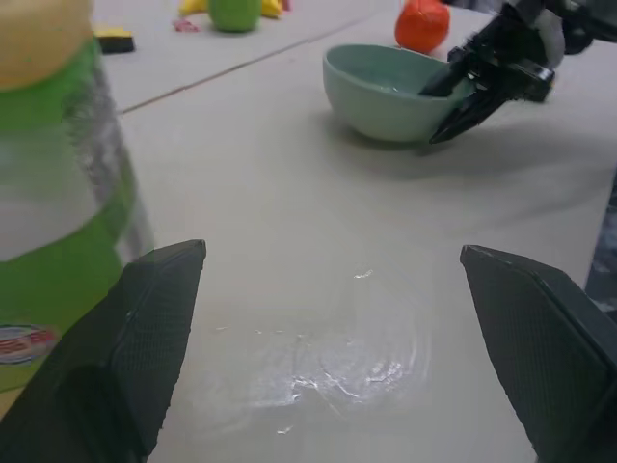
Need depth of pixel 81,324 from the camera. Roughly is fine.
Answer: Pixel 81,324 lies at roughly 62 mm from the camera.
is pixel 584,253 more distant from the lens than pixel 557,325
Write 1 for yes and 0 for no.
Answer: 1
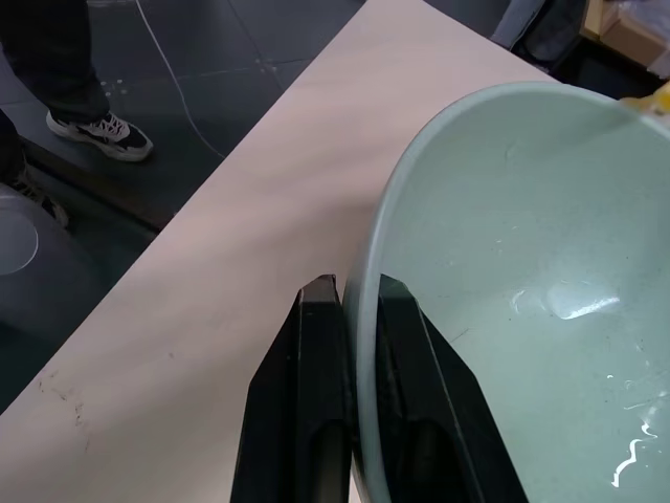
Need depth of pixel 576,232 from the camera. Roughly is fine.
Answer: Pixel 576,232 lies at roughly 138 mm from the camera.
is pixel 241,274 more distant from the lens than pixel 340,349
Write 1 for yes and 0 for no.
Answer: 1
